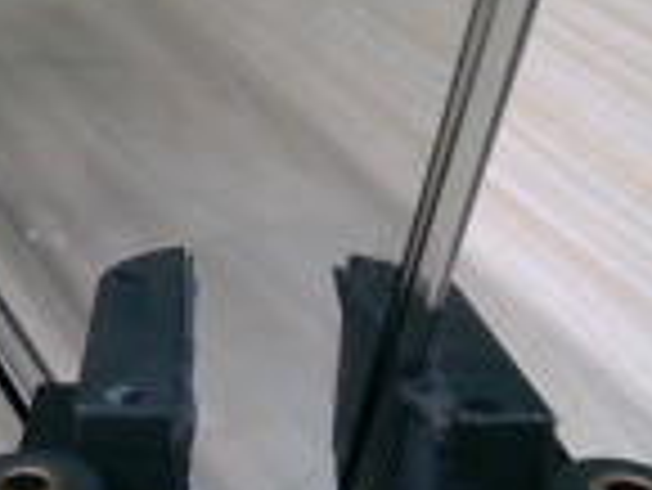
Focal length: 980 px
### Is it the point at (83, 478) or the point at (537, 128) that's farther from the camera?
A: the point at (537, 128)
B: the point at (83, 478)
A

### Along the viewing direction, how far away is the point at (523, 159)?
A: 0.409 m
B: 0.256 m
B

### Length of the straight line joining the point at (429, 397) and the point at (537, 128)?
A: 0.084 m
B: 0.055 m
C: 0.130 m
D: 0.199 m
D

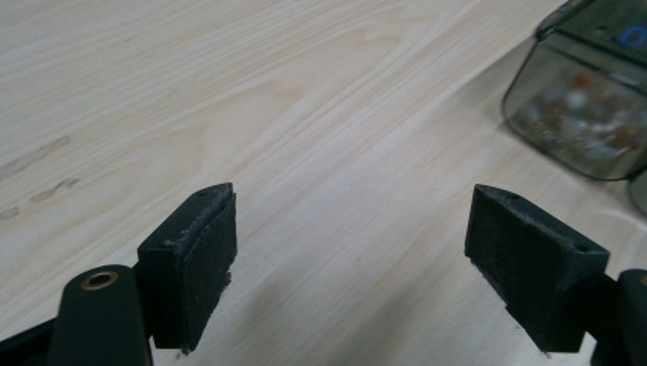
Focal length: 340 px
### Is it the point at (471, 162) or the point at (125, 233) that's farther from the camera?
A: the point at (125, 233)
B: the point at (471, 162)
B

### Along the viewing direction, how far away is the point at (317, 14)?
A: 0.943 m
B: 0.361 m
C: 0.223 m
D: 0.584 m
C

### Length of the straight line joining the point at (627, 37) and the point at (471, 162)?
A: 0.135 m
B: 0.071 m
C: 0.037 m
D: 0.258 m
B

